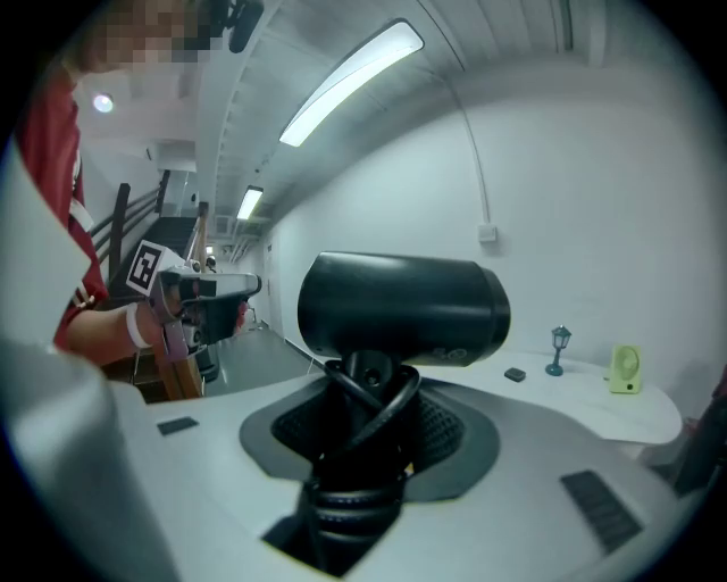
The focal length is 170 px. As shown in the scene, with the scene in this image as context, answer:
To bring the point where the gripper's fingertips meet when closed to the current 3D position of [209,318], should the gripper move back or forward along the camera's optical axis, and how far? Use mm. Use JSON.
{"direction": "forward", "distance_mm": 68}

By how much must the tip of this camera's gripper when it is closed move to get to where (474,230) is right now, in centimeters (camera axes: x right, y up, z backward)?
(57.3, 36.0, -68.9)

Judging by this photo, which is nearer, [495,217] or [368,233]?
[495,217]

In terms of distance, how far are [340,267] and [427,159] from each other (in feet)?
4.06

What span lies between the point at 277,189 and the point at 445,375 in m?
3.06

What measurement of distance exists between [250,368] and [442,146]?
2.82m

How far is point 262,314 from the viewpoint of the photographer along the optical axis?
3546 millimetres

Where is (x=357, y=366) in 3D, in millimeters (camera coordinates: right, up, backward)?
(-6, -43, -88)

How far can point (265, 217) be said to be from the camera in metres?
2.82

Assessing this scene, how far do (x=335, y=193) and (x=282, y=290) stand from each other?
5.745 ft

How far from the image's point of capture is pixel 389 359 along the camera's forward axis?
9.1cm

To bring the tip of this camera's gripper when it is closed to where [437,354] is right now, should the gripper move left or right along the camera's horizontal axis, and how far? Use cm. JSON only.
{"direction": "right", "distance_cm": 4.8}

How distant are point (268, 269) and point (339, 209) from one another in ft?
7.55

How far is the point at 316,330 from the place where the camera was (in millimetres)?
91

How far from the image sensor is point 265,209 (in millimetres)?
2819

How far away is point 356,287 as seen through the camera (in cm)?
9.0

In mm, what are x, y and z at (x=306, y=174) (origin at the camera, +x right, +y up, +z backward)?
(-839, 1553, -2011)

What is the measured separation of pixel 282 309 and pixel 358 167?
2332 millimetres

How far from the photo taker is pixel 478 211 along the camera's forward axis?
76.8cm

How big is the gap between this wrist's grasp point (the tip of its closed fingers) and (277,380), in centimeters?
201.1

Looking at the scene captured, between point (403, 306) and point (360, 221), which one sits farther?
point (360, 221)

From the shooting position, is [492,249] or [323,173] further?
[323,173]

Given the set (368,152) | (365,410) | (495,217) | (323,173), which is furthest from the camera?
(323,173)

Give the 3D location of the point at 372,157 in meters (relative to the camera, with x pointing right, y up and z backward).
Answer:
(0.037, 1.099, -1.232)

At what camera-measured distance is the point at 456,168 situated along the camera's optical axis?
2.676 ft

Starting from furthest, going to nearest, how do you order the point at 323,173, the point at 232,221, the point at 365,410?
1. the point at 232,221
2. the point at 323,173
3. the point at 365,410

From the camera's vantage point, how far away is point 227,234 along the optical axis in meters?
3.19
